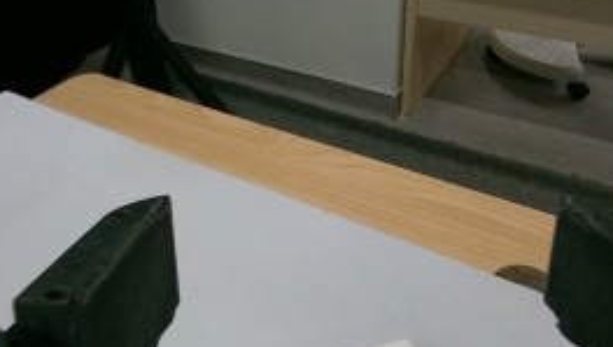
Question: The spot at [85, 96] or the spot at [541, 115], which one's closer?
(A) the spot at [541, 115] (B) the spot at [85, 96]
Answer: B

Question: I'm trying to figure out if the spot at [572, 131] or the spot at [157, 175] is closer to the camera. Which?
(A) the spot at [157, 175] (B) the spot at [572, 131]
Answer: A

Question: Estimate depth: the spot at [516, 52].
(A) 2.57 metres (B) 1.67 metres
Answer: B

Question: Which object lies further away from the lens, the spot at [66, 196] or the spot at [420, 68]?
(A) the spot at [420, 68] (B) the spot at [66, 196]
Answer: A

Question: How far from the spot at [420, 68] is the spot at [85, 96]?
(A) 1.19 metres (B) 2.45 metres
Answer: A

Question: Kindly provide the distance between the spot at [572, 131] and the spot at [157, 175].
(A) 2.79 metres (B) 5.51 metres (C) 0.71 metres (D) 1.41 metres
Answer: D

